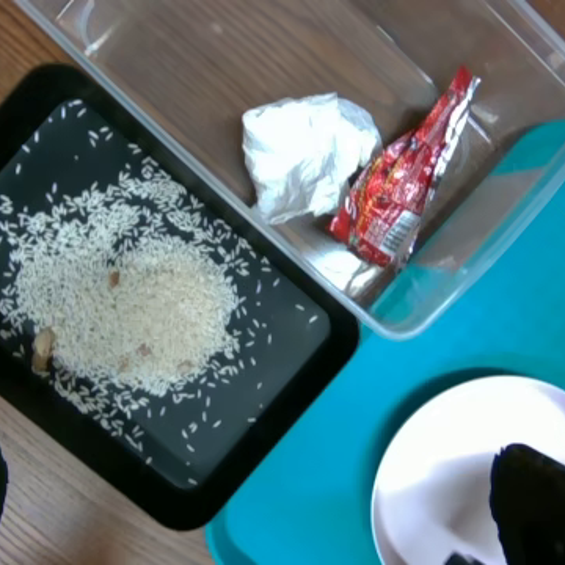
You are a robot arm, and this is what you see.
<question>How far must the fingertips go to be at the red wrapper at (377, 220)? Tell me briefly.</question>
<answer>The gap is 26.8cm.</answer>
<question>Say whether the white dish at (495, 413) is less than 60cm from the pincer tips.</question>
<answer>Yes.</answer>
